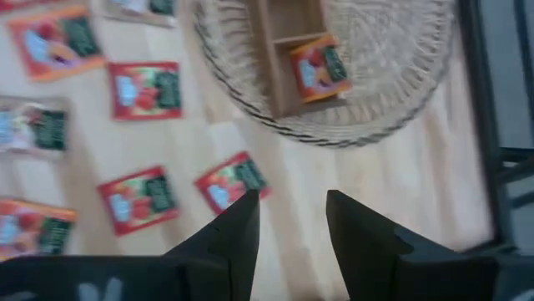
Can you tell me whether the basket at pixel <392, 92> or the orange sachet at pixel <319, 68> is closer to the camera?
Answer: the orange sachet
